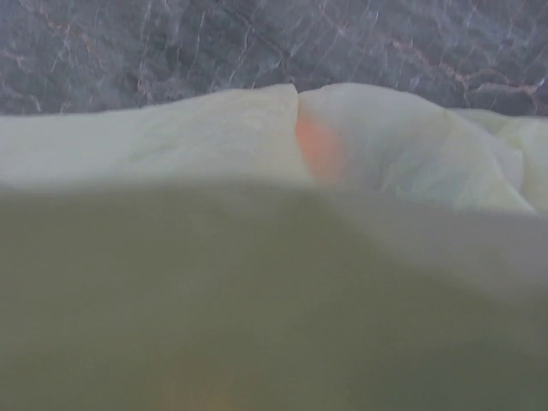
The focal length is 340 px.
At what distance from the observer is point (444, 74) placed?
7.95 inches

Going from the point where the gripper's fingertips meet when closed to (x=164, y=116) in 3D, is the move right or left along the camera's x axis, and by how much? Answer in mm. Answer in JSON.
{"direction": "left", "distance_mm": 68}

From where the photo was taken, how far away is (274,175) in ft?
0.63

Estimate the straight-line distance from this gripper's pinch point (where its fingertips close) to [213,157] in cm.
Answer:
7.8

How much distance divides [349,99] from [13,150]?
0.22 m

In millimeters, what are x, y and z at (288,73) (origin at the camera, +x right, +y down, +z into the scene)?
(10, -83, 209)

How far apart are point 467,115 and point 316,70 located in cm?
9.7

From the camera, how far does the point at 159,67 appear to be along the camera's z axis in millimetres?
215

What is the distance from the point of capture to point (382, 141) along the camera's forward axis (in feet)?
0.64

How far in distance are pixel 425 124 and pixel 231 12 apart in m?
0.14

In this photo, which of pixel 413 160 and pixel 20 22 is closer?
pixel 413 160

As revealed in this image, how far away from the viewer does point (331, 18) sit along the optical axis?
0.662ft

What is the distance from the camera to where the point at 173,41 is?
211 mm

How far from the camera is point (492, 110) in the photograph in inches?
7.99

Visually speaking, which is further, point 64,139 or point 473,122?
point 64,139

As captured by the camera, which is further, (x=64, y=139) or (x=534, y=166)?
(x=64, y=139)

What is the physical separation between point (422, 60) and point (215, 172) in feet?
0.47

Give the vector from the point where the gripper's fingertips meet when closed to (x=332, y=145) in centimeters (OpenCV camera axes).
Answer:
(3.8, -5.7, 5.3)

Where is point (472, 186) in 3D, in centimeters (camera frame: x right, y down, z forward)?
(10.9, -1.1, 18.2)

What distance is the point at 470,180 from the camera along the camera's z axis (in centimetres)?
18.2

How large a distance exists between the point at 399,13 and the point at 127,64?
0.568 feet

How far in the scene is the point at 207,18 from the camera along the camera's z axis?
0.21 m

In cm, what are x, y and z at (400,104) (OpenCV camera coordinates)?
(7.6, -6.0, 19.8)

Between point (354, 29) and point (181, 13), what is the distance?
0.354 feet
